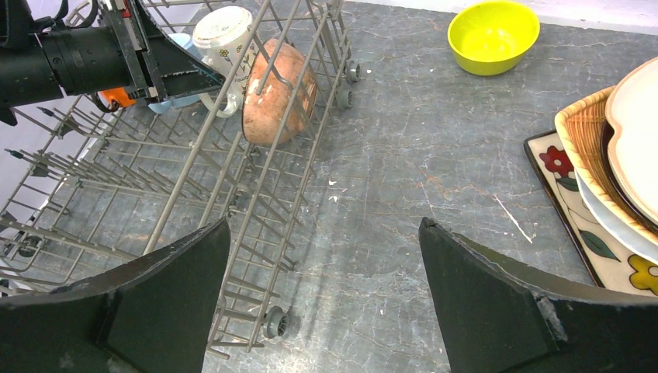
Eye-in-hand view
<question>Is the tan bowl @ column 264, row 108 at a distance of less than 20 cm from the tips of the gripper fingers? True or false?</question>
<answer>false</answer>
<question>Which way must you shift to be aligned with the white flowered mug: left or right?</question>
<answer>left</answer>
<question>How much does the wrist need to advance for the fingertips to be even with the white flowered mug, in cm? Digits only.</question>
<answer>34.2</answer>
